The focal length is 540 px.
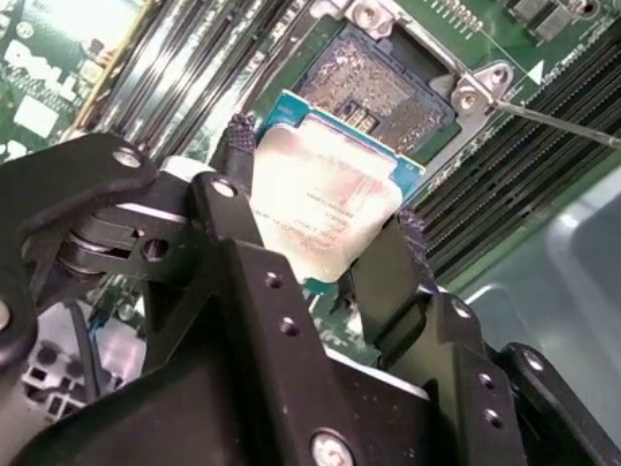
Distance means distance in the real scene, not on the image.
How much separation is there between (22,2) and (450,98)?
0.148 m

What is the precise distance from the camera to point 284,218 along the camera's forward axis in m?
0.148

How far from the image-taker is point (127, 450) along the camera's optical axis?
5.6cm

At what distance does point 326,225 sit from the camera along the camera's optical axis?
15.0cm

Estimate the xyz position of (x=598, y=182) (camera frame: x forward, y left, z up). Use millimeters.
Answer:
(214, -111, 20)

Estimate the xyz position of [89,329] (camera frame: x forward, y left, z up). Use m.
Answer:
(0.229, 0.097, -0.043)

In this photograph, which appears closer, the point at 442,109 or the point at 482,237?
the point at 442,109

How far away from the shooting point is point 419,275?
0.131 meters

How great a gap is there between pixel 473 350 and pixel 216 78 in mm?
129

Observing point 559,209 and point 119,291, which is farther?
point 119,291

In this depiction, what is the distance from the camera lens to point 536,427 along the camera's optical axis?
0.344 feet

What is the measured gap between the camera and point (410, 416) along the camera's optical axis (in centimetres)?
8.7

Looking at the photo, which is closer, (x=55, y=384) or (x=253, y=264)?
(x=253, y=264)

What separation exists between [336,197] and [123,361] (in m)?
0.197

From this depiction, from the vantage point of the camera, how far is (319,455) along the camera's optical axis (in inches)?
2.39

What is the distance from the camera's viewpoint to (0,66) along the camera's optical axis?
0.182 m

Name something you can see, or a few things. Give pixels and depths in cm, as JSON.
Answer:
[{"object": "cpu", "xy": [332, 202], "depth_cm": 14.7}]
